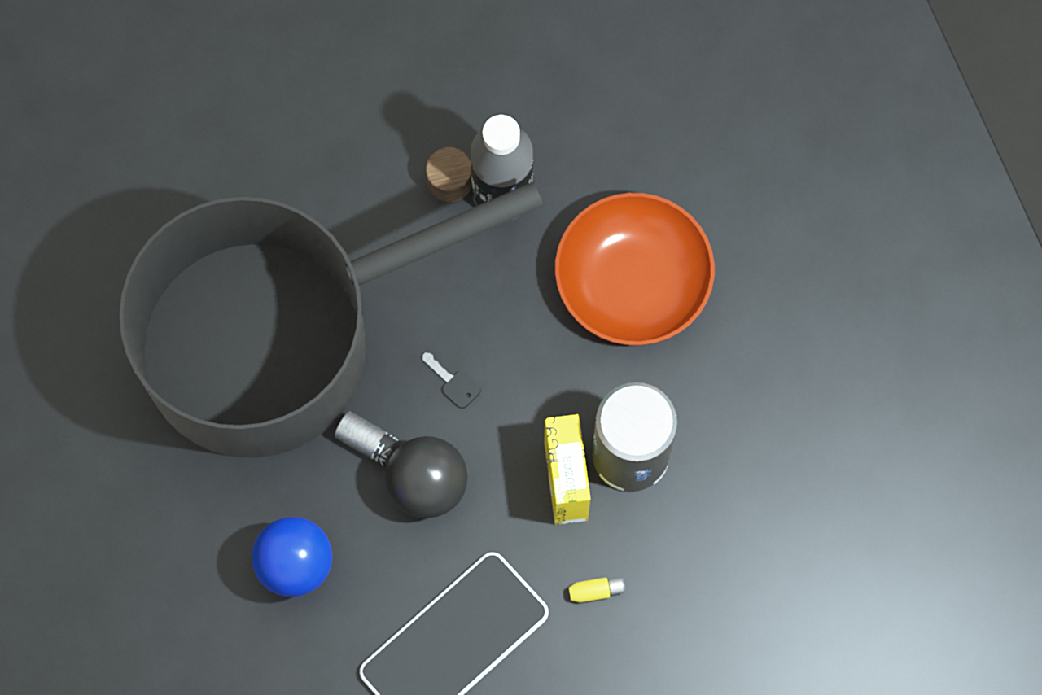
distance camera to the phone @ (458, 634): 2.3 m.
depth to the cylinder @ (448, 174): 2.4 m.
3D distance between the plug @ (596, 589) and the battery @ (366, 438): 0.2 m.
